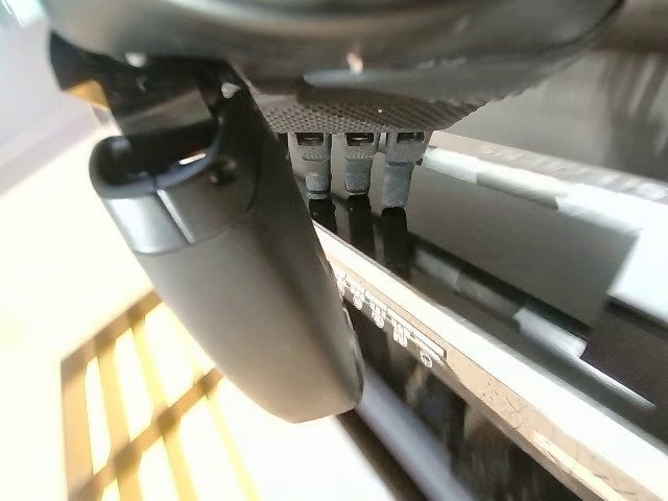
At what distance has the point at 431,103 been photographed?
0.236ft

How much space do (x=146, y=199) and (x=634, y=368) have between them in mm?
168

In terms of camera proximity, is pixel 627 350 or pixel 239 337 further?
pixel 627 350

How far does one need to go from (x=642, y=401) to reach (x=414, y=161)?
13.1cm

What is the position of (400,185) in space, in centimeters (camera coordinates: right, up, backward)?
(3.7, 4.3, -17.6)

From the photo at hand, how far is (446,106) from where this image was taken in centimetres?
7.5

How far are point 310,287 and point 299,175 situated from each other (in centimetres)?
8.8

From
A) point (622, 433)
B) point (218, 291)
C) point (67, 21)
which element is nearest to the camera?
point (67, 21)

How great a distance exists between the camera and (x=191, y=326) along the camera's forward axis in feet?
0.258

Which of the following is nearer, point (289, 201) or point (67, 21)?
point (67, 21)

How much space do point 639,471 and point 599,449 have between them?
0.038 feet

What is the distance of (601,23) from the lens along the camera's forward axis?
0.164 feet

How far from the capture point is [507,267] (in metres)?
0.161

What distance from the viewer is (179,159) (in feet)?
0.191

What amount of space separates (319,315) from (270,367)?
0.019m

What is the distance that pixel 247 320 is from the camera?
0.074 m

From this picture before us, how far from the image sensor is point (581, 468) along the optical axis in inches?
4.62

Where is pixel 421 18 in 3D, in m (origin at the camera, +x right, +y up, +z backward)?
(0.013, 0.037, -0.048)

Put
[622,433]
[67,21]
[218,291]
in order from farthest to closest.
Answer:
[622,433]
[218,291]
[67,21]

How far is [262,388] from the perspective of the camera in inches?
3.61

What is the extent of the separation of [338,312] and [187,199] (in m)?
0.050

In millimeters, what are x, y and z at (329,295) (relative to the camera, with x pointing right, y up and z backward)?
(-1, -9, -85)

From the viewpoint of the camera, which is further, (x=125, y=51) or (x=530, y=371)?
(x=530, y=371)
